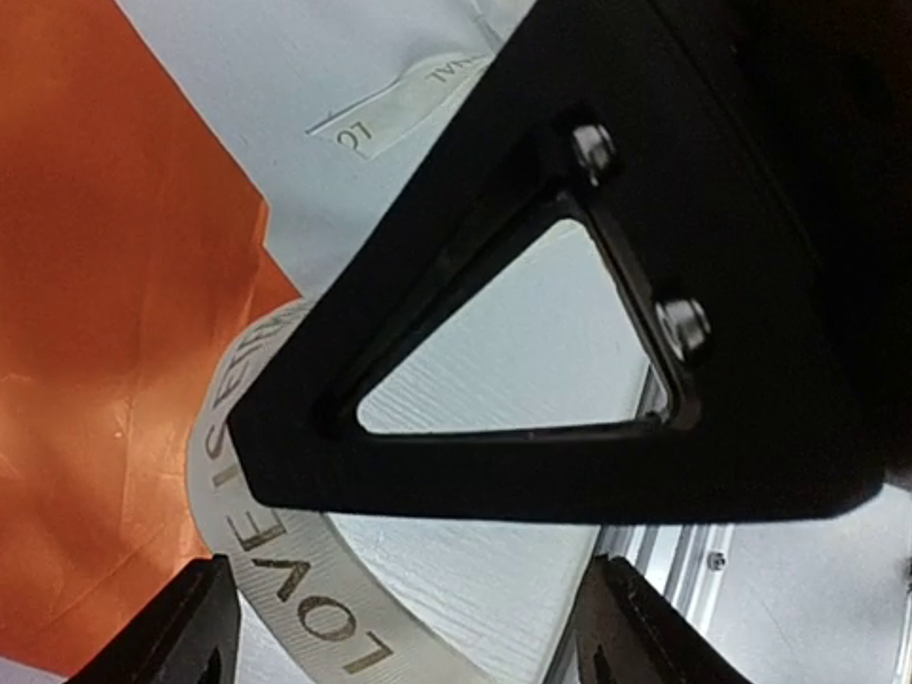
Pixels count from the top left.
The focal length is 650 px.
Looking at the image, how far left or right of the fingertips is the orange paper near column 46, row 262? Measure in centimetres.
left: 10.1cm
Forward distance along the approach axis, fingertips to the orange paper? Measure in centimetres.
7.8cm
